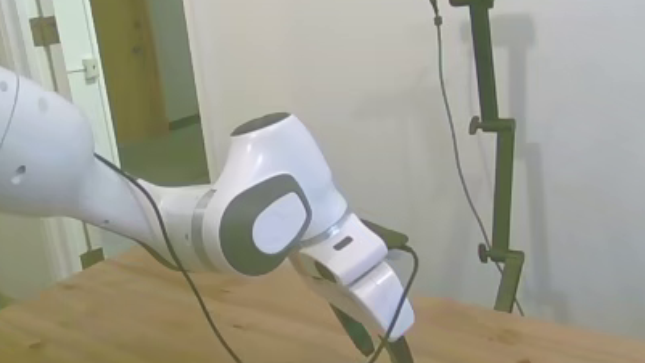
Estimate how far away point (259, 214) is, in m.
0.595
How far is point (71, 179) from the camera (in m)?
0.498
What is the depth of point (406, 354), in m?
0.710
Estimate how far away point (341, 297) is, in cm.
71.7
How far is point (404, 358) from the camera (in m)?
0.711
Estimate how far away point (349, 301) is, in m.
0.696
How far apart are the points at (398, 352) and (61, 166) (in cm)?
43.0
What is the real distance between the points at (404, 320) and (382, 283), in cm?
4.6
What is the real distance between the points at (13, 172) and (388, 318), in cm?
38.9
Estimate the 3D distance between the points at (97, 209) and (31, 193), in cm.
14.3
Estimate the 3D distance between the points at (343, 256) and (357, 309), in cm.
7.7
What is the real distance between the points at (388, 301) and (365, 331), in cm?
17.6
